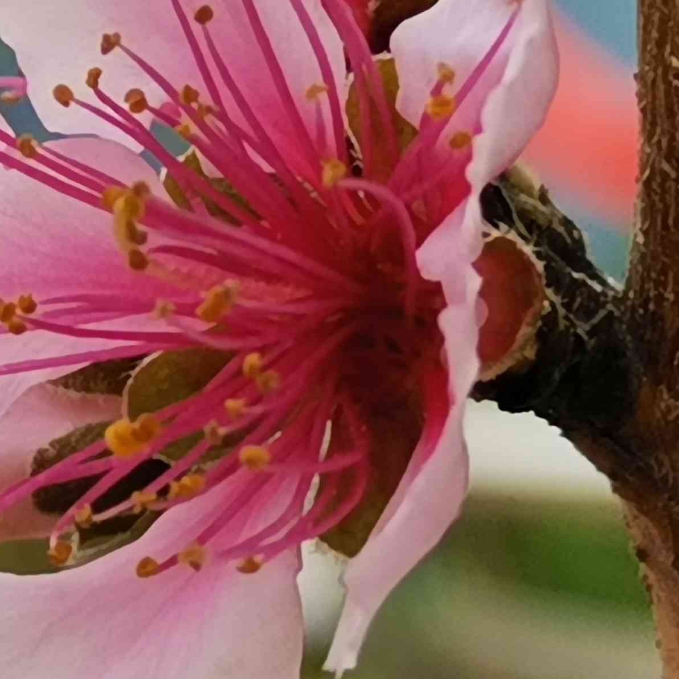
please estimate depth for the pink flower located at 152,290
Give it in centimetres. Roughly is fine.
9

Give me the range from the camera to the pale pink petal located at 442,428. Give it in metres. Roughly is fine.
0.08

